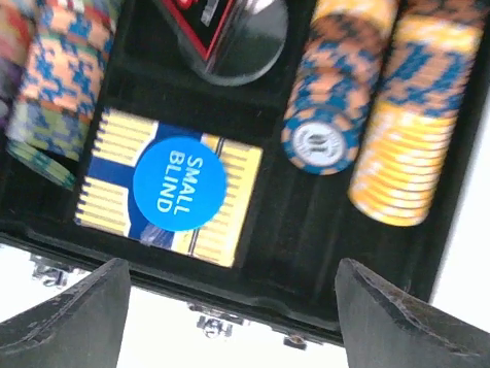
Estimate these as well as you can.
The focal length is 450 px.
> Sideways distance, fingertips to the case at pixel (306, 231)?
Right by 1.6 inches.
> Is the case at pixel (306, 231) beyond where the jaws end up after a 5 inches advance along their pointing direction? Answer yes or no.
No.
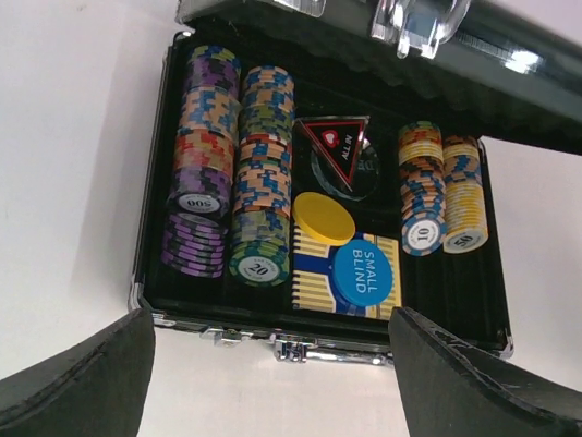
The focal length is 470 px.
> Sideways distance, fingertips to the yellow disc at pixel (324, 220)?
Right by 1.4 inches.
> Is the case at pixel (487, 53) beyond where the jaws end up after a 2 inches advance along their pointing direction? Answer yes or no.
Yes.
